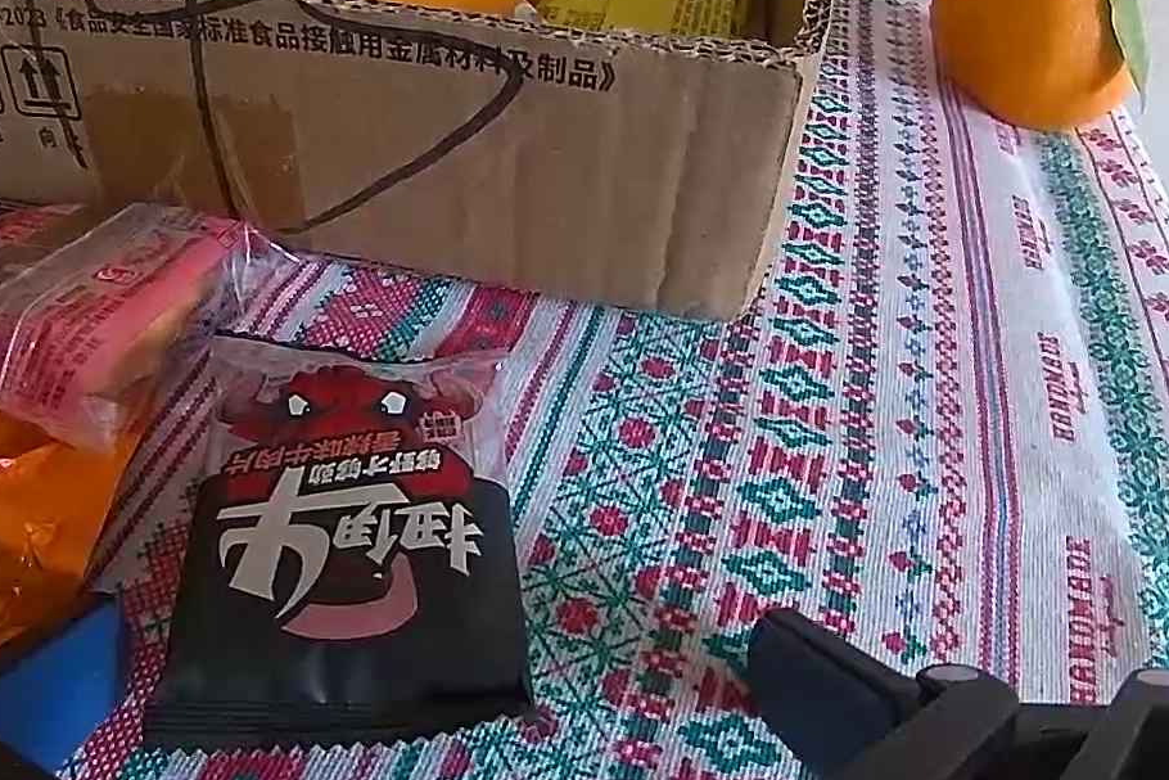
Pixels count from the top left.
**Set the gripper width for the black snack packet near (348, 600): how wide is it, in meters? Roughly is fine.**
0.05 meters

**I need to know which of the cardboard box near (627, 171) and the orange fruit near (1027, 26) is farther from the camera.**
the orange fruit

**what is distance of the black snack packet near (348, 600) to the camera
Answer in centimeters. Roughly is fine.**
14 centimeters

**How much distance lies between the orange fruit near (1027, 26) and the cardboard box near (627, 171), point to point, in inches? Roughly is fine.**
9 inches

